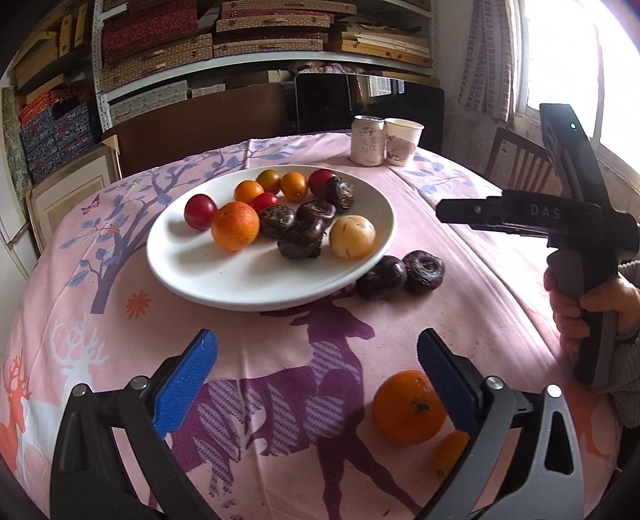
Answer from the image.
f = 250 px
The paper cup near (x=403, y=134), as compared with the smaller orange near (x=294, y=187), is found further to the right in the image.
Compared with the white plate near (x=252, y=279), the large orange near (x=407, y=410) sits to the right in the photo.
Looking at the image, the smaller orange near (x=294, y=187) is positioned relative to the white plate near (x=252, y=279) in this vertical direction: up.
toward the large orange near (x=407, y=410), the camera-relative depth direction for the white plate near (x=252, y=279): closer
toward the white plate near (x=252, y=279), the camera-relative depth direction for the paper cup near (x=403, y=134): closer
The vertical direction in the picture that takes the large orange near (x=407, y=410) to the smaller orange near (x=294, y=187) is up.
Along the camera's depth axis, the smaller orange near (x=294, y=187) relative to the large orange near (x=407, y=410) is farther.
The way the white plate near (x=252, y=279) must go, vertically in the frame, to land at the paper cup near (x=403, y=134) is up.
